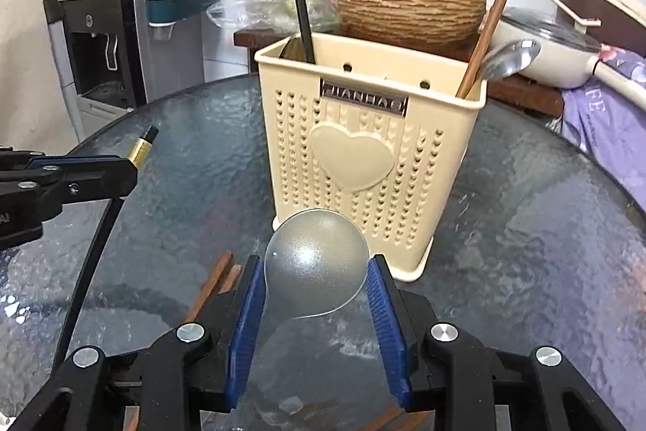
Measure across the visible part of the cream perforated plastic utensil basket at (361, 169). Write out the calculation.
True size: about 13.1 cm
Opposite edges: (263, 109), (453, 179)
Size in the image = sqrt((453 - 263)^2 + (179 - 109)^2) = 202 px
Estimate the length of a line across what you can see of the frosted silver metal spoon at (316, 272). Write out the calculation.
True size: about 3.9 cm
Opposite edges: (314, 315), (319, 209)
Size in the image = sqrt((319 - 314)^2 + (315 - 209)^2) = 106 px
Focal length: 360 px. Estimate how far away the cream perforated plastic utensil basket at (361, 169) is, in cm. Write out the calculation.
Distance = focal length * true size / size in the image = 360 * 13.1 / 202 = 23.3 cm
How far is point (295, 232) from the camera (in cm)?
12.5
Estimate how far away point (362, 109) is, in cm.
20.3
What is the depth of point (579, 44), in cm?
53.7
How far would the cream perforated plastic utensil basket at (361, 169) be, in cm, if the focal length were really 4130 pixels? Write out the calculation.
Distance = focal length * true size / size in the image = 4130 * 13.1 / 202 = 267.8 cm
